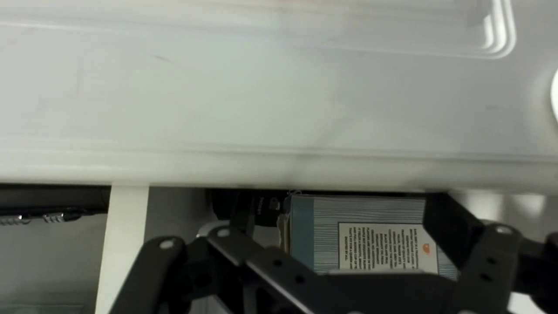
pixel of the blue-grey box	(370, 209)
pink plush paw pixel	Not in the image.
